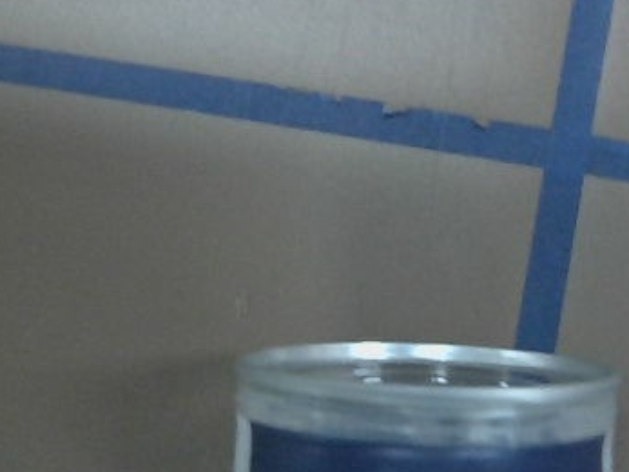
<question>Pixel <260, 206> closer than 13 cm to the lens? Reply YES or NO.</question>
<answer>NO</answer>
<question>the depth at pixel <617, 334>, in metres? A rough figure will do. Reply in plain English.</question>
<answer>The camera is separated from pixel <617, 334> by 0.20 m.</answer>
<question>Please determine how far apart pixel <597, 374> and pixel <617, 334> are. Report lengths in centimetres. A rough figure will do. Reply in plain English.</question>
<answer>In the real scene, pixel <597, 374> and pixel <617, 334> are separated by 1 cm, point to point.</answer>
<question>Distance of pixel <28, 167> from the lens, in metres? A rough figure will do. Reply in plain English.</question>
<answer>Looking through the camera, pixel <28, 167> is about 0.22 m away.</answer>
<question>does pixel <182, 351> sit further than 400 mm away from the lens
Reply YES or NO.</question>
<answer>NO</answer>
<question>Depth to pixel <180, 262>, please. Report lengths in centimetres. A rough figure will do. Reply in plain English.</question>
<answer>From the lens, pixel <180, 262> is about 21 cm away.</answer>
